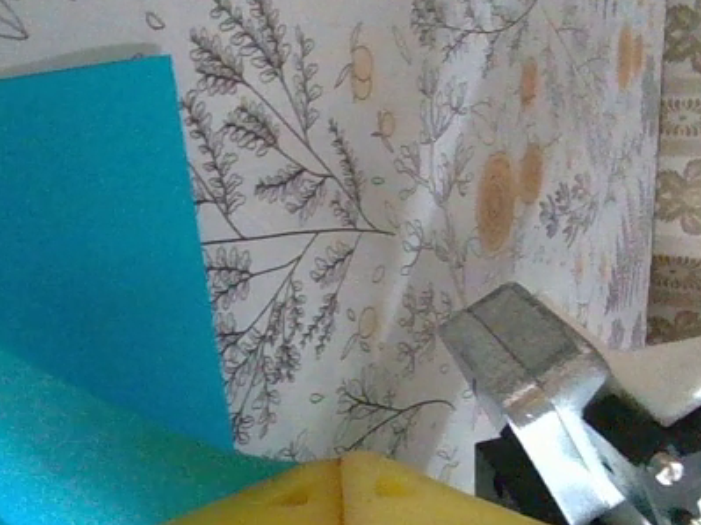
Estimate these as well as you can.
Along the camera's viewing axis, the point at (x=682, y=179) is 610 mm out.
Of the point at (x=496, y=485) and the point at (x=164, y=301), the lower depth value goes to the point at (x=164, y=301).
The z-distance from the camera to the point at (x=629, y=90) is 441 mm.
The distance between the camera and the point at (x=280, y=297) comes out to 157 mm.
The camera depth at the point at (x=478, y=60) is 235 mm.
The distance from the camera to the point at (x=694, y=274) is 628 mm.
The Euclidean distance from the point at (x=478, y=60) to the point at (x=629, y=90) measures 251 mm.
